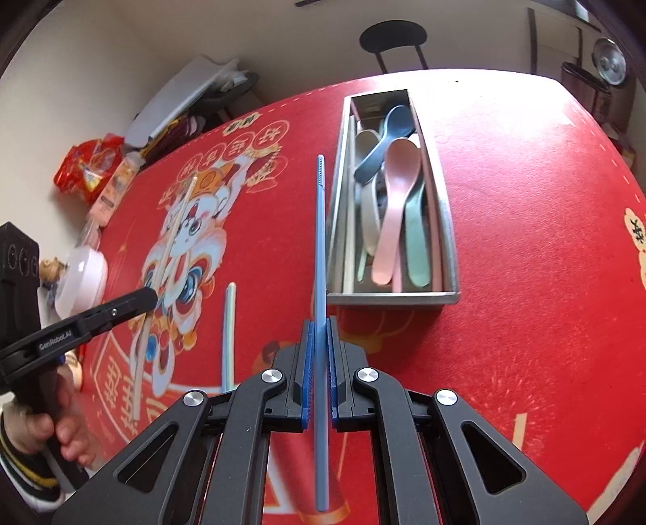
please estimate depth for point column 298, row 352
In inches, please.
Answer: 4in
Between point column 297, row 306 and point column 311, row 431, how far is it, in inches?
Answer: 4in
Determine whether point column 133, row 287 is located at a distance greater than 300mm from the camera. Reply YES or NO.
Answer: YES
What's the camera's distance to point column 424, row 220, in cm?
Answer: 19cm
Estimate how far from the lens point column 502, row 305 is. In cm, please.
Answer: 15cm
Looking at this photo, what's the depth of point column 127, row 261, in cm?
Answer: 41cm
